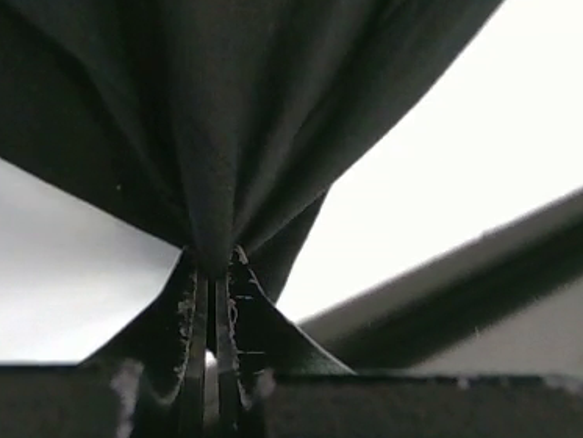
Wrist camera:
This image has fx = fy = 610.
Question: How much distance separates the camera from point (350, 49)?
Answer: 15.3 cm, roughly.

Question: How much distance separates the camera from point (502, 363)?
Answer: 22.6 cm, roughly.

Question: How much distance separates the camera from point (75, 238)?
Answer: 14.5 cm, roughly.

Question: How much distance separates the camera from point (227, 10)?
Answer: 13.4 cm, roughly.

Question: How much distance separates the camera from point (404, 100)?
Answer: 16.8 cm, roughly.

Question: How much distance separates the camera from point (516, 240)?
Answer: 21.1 cm, roughly.

